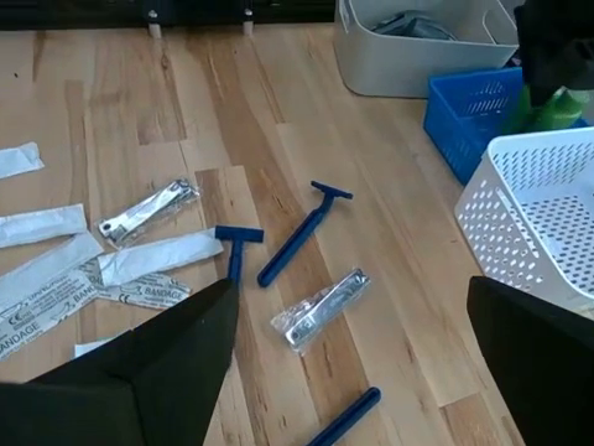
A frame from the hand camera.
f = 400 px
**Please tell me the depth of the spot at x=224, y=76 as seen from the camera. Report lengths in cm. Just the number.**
44.8

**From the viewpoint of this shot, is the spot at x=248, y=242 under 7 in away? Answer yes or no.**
no

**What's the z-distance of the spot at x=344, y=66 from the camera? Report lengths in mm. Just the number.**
457

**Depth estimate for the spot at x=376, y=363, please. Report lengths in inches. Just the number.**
11.8

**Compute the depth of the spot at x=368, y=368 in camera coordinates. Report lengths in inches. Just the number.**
11.7

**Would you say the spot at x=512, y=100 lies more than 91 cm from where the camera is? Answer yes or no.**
no

